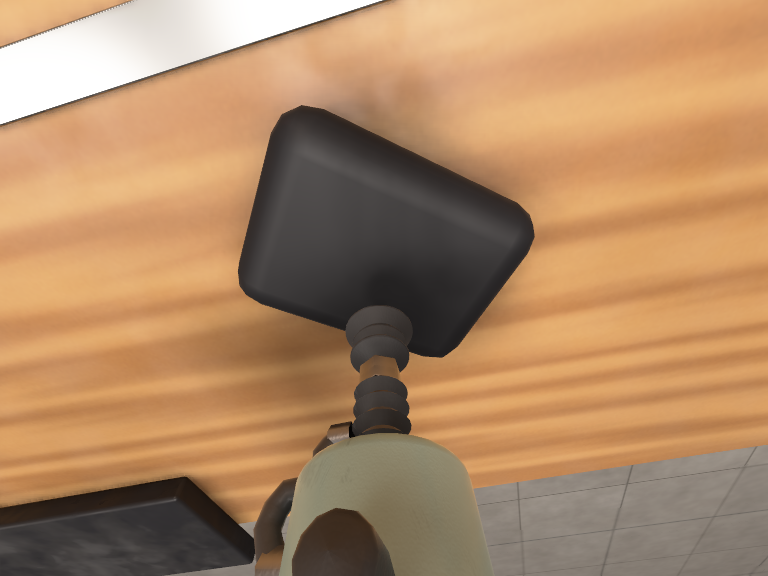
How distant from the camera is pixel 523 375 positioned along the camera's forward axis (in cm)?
24.5

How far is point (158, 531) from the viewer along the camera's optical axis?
1.044 feet

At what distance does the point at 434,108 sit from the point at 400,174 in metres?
0.042

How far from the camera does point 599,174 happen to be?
0.168 metres

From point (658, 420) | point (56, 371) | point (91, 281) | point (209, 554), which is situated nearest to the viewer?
point (91, 281)

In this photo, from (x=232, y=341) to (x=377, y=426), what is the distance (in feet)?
0.557

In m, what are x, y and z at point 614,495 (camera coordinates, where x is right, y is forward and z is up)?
(1.342, 1.936, -1.208)

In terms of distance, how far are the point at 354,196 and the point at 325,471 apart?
10.2 centimetres

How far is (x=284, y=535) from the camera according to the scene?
2.116 metres

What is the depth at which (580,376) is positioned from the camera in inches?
9.74

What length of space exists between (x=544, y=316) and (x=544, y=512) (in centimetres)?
242.5

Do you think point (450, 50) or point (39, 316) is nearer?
point (450, 50)

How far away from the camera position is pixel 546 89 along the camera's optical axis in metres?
0.147

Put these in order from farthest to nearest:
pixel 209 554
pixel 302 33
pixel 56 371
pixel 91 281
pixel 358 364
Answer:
pixel 209 554
pixel 56 371
pixel 91 281
pixel 302 33
pixel 358 364

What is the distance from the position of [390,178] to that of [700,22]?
0.142 metres

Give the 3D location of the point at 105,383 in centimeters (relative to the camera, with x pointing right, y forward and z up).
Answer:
(-20.1, 24.0, -6.9)

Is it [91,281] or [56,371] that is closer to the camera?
[91,281]

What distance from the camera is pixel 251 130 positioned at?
15.3 cm

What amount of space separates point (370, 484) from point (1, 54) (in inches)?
8.35

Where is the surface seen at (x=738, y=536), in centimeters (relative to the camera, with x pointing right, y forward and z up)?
(243.5, 228.5, -170.7)

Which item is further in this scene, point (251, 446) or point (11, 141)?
point (251, 446)

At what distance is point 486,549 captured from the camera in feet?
0.197

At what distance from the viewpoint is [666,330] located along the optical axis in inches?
8.85
